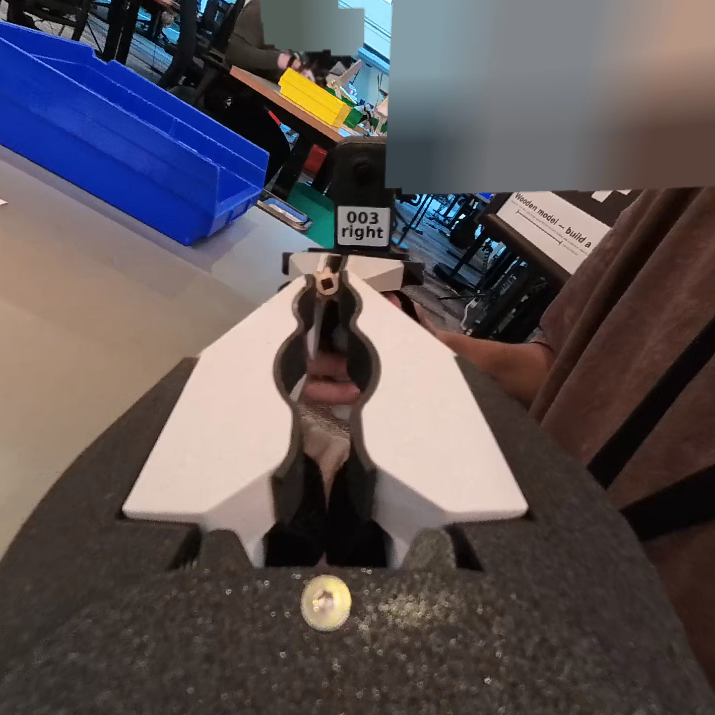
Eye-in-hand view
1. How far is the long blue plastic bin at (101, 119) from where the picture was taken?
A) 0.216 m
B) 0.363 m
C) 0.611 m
B
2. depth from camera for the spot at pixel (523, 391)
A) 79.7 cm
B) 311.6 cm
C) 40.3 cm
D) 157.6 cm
C
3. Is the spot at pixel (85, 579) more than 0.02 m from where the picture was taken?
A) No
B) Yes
B
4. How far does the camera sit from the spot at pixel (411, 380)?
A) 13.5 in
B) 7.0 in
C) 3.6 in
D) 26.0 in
C
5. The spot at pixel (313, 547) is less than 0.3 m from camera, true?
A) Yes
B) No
A
